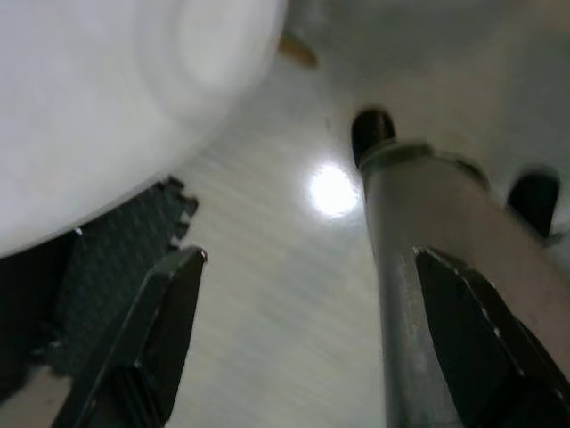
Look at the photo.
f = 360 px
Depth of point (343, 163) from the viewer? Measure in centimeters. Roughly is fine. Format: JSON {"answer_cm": 61}
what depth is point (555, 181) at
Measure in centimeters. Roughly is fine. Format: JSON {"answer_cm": 57}
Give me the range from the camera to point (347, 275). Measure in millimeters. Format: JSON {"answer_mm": 654}
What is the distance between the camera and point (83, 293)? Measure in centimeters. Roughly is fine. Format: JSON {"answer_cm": 78}
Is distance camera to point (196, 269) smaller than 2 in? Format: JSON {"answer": false}
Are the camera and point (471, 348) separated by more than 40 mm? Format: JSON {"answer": true}
